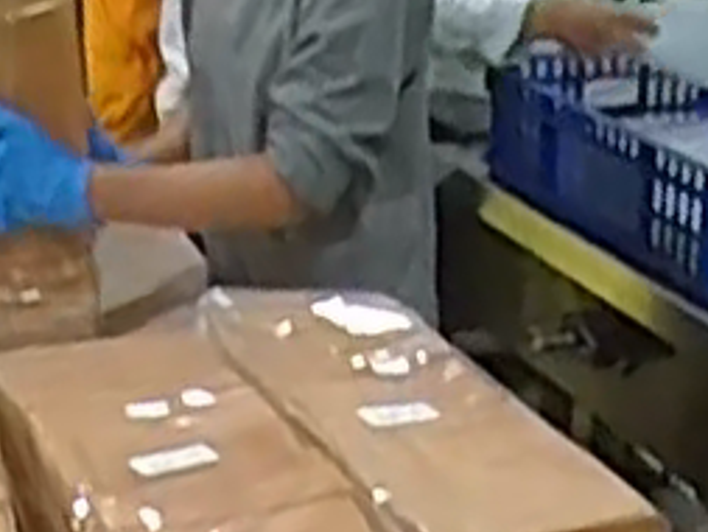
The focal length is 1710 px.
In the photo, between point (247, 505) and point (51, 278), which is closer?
point (247, 505)

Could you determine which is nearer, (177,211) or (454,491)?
(454,491)

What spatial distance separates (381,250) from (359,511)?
2.893 feet

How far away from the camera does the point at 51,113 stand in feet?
5.293

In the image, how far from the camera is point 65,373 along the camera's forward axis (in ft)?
3.328

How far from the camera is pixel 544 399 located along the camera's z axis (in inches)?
98.58

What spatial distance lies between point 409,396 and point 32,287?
2.510ft

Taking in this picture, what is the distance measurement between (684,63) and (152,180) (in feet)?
2.842

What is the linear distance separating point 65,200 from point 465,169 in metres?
0.833

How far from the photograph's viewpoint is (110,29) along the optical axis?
2860mm

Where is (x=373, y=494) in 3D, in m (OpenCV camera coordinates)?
(0.009, 0.111, 0.828)

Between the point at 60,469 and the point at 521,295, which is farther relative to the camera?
the point at 521,295

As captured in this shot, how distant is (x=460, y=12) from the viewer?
6.809 feet

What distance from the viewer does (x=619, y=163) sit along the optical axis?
78.63 inches

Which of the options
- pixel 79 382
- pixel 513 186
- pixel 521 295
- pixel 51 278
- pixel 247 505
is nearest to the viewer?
pixel 247 505

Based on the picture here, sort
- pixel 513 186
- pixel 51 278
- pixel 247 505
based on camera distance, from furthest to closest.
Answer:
pixel 513 186
pixel 51 278
pixel 247 505

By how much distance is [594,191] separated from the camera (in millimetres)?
2039

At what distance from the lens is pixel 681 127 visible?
227.9cm

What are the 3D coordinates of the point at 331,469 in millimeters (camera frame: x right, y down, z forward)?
(-11, 102, 863)

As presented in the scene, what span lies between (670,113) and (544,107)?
10.56 inches

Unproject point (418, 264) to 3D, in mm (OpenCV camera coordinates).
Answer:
(65, -1, 1717)

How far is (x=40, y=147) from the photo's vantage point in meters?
1.558

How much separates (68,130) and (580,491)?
895mm
